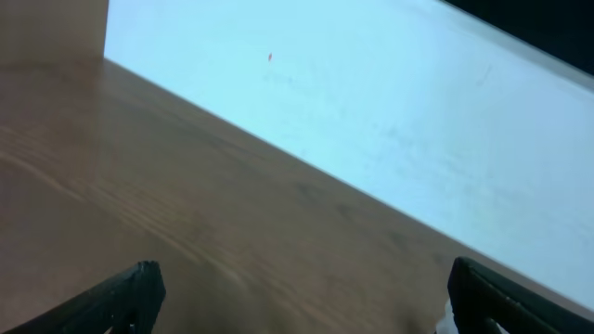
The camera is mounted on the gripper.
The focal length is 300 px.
Question: distance from camera to the pale wall at (390, 122) in cm? No need to be exact. Number only. Answer "NOT_FOUND" if you can't see it.
Answer: 57

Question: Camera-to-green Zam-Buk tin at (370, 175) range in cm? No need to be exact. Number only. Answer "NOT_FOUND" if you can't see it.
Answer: NOT_FOUND

